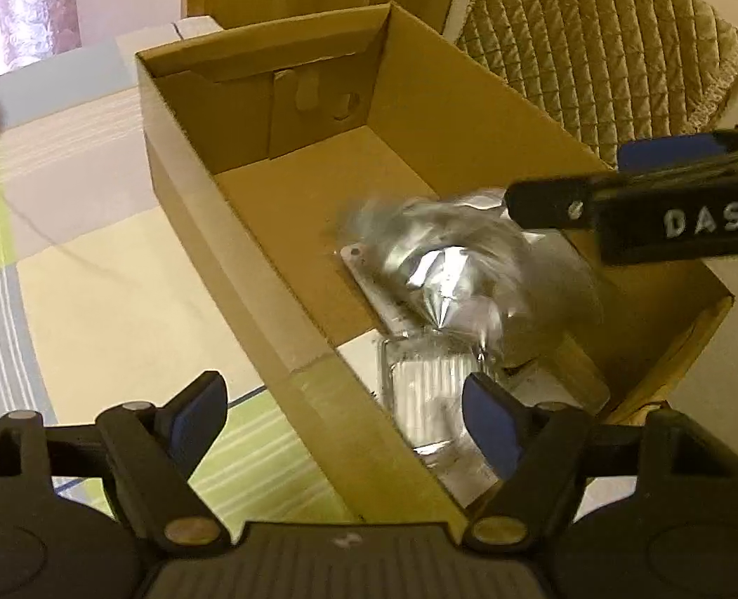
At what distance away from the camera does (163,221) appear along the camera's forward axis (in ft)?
1.222

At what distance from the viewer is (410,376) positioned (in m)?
0.287

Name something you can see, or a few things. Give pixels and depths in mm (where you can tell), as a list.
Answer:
- checked tablecloth (28, 263): 326 mm
- clear plastic pack (427, 388)

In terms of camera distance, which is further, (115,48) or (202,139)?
(115,48)

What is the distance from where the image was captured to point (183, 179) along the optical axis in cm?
27.6

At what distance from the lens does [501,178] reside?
0.371m

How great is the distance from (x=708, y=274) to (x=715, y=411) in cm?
69.8

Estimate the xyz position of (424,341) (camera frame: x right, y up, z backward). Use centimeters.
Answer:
(3.1, -2.3, -29.0)

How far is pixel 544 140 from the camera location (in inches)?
12.67

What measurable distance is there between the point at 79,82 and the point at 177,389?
36.3cm

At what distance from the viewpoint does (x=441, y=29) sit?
2.872ft

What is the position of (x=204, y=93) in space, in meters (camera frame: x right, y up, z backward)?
(-0.115, 0.144, -0.335)

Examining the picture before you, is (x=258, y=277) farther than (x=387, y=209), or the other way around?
(x=387, y=209)

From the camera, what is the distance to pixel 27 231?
34.0 centimetres

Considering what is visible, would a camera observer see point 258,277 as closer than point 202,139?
Yes

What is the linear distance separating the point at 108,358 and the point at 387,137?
305 mm

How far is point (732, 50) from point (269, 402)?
626 millimetres

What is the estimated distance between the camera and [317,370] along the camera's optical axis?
213mm
